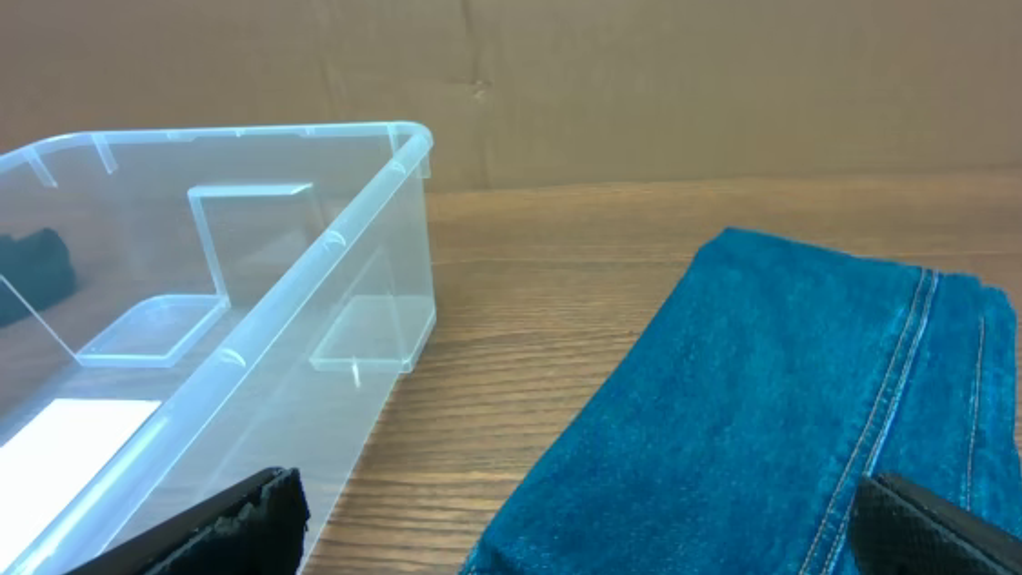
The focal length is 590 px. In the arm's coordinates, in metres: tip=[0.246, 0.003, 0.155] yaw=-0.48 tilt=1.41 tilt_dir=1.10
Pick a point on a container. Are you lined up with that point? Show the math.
Container: at (220, 308)
Going straight down, the gripper lands: below the picture
Error right in the picture: about -0.283 m
Error up in the picture: about 0.299 m
Picture right, in the arm's axes = (cos(yaw), sin(yaw)) = (cos(-0.48), sin(-0.48)) = (0.887, -0.462)
Picture up, in the arm's axes = (-sin(yaw), cos(yaw)) = (0.462, 0.887)
Move = error right * picture right + error up * picture up = -0.283 * (0.887, -0.462) + 0.299 * (0.462, 0.887) = (-0.113, 0.396) m
Target = tip + move = (0.246, 0.003) + (-0.113, 0.396) = (0.133, 0.399) m
Distance to move = sqrt((-0.113)^2 + 0.396^2) = 0.412 m
Lined up (within 0.02 m)? 0.412 >= 0.02, so no
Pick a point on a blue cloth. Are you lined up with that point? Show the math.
Blue cloth: at (813, 372)
Going straight down, the gripper lands: below the picture
Error right in the picture: about 0.110 m
Error up in the picture: about 0.161 m
Picture right, in the arm's axes = (cos(yaw), sin(yaw)) = (cos(-0.48), sin(-0.48)) = (0.887, -0.462)
Picture up, in the arm's axes = (-sin(yaw), cos(yaw)) = (0.462, 0.887)
Move = error right * picture right + error up * picture up = 0.110 * (0.887, -0.462) + 0.161 * (0.462, 0.887) = (0.172, 0.092) m
Target = tip + move = (0.246, 0.003) + (0.172, 0.092) = (0.418, 0.095) m
Distance to move = sqrt(0.172^2 + 0.092^2) = 0.195 m
Lined up (within 0.02 m)? 0.195 >= 0.02, so no
